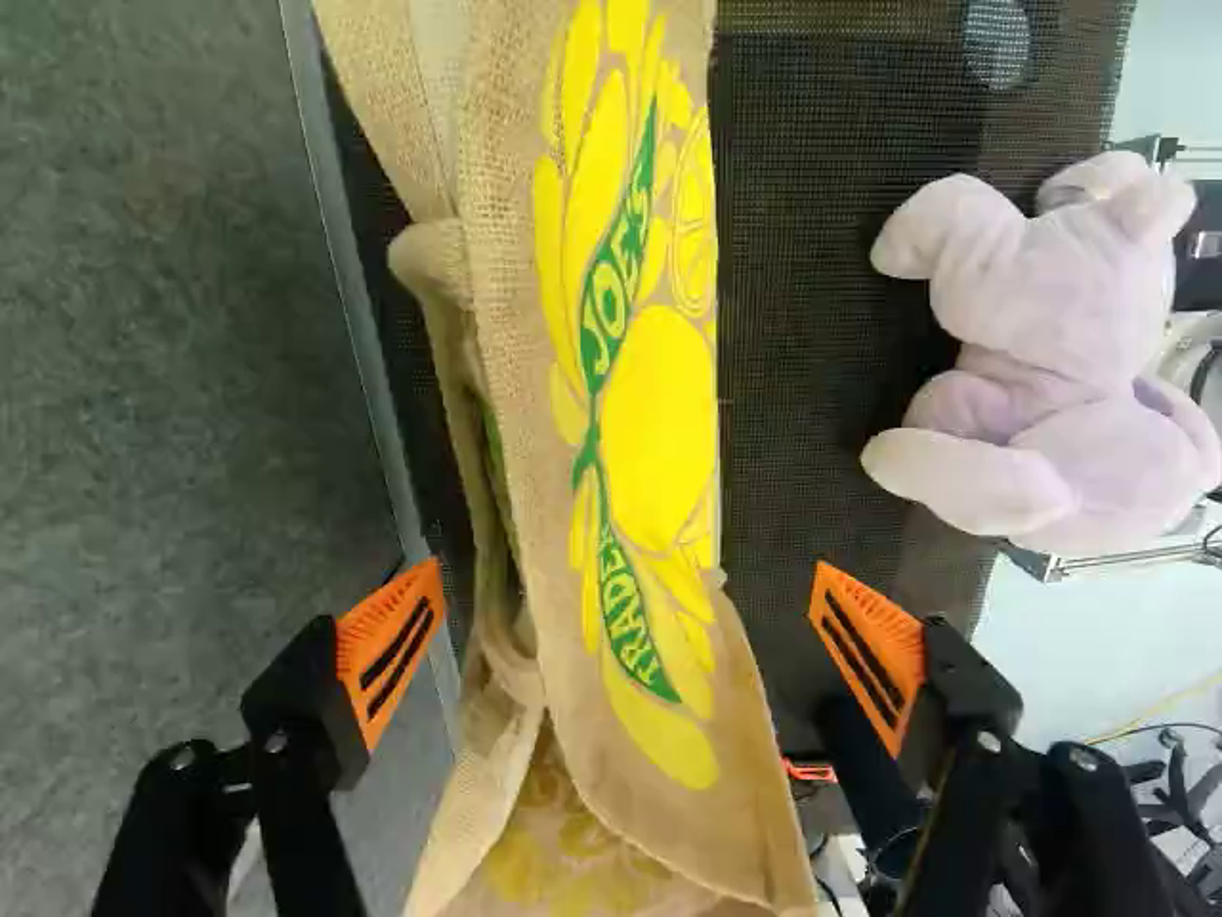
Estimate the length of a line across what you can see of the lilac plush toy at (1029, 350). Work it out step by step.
Actual span ~ 24.5 cm
Edge pixels: (1015, 207), (1051, 551)
Apparent span = sqrt((1051 - 1015)**2 + (551 - 207)**2) = 346 px
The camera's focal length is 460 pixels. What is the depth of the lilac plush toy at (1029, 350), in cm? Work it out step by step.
Distance from the camera = focal length * actual span / apparent span = 460 * 24.5 / 346 = 32.6 cm
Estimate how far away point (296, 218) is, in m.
0.311
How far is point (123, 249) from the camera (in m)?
0.191
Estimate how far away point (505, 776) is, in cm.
18.5
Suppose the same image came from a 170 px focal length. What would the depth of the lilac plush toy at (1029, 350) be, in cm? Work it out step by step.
Distance from the camera = focal length * actual span / apparent span = 170 * 24.5 / 346 = 12.0 cm
